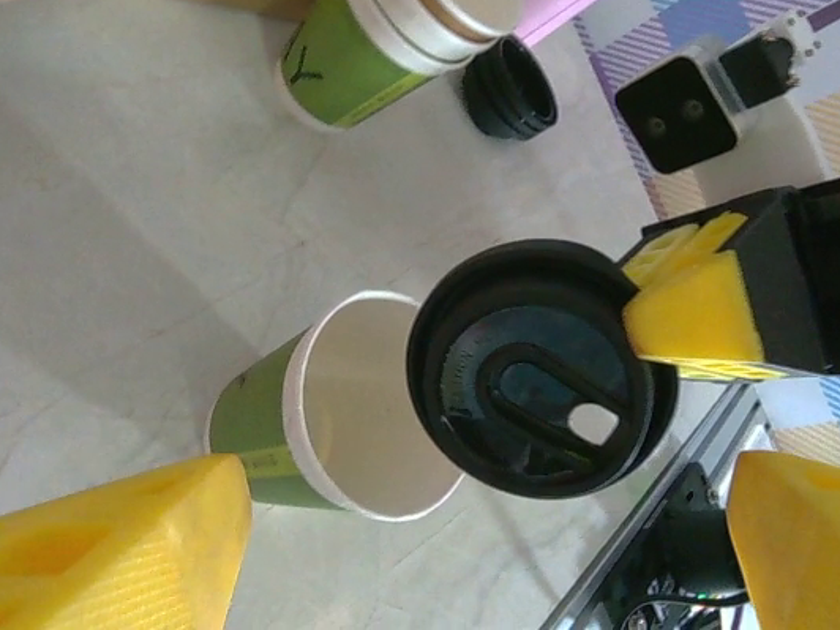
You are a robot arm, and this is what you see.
If the gripper moves right in the camera's view, relative to the cup is it heading toward it or away from it? -> away from it
In this photo, which edge of the lid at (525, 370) faces toward the cup: right or left? -> left
